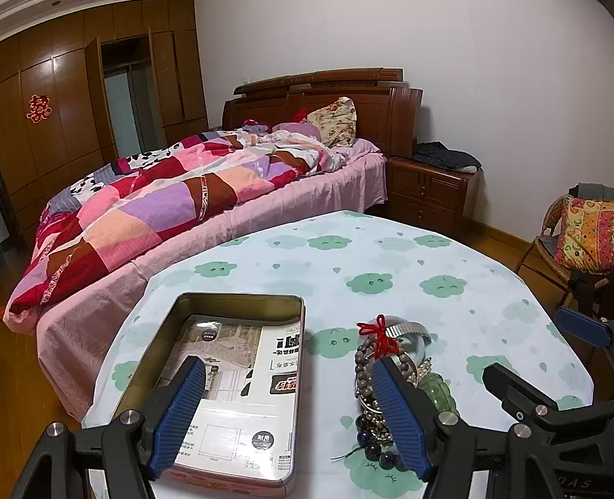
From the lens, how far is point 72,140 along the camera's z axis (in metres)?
2.053

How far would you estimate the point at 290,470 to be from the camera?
137mm

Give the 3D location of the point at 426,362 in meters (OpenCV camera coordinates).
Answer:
(0.127, 0.113, 0.259)

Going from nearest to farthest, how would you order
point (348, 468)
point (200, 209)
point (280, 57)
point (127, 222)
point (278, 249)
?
point (348, 468), point (278, 249), point (127, 222), point (200, 209), point (280, 57)

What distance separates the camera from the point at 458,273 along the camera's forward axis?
0.381 m

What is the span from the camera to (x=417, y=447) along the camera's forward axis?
0.202 ft

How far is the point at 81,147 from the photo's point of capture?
7.117ft

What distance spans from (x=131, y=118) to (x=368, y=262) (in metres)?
4.140

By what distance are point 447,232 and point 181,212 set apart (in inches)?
56.16

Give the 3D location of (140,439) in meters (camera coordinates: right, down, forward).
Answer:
(-0.049, 0.055, 0.058)

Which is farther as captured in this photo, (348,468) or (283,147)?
(283,147)

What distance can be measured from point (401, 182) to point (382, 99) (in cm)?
58.0

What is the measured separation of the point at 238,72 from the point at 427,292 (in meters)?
3.159

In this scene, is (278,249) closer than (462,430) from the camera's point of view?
No

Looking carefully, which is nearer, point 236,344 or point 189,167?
point 236,344

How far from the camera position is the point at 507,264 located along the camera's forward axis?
1429 mm

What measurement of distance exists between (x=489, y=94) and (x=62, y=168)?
3.772 metres

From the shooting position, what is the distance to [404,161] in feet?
5.321

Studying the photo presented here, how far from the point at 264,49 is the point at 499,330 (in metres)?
2.935

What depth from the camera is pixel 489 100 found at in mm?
1324

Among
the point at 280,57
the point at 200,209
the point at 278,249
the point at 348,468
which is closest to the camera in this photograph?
the point at 348,468

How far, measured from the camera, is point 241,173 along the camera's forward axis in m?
1.157

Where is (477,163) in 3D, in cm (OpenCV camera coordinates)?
(107.2, -56.9, 148.1)
